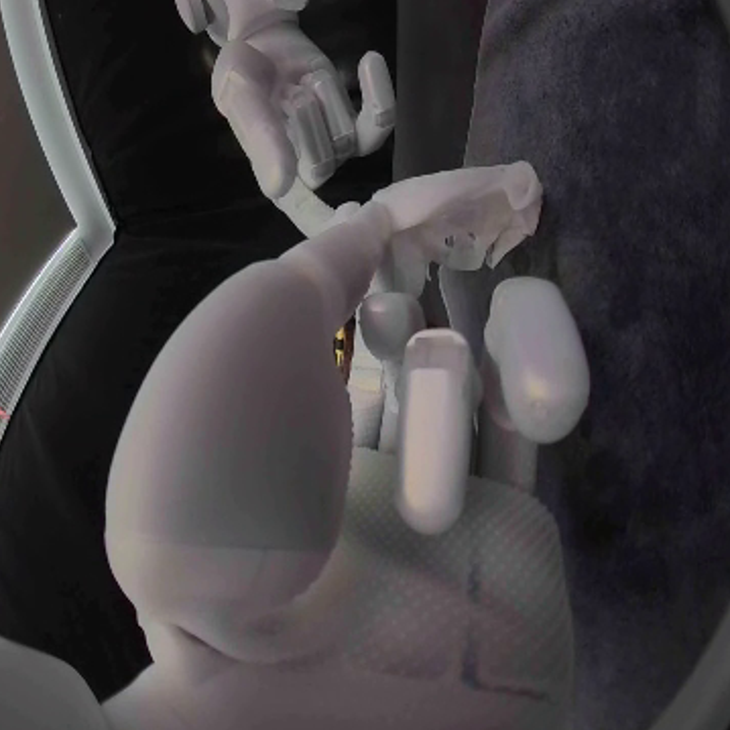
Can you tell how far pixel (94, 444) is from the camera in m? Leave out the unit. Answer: 0.600
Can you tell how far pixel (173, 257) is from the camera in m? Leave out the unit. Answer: 1.036
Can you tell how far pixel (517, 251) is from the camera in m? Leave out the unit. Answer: 0.143
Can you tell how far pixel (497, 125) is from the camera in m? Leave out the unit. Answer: 0.139
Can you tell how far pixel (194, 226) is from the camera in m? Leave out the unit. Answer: 1.081
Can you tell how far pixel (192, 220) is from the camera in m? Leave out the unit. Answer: 1.087
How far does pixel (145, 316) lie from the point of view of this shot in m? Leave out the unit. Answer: 0.872
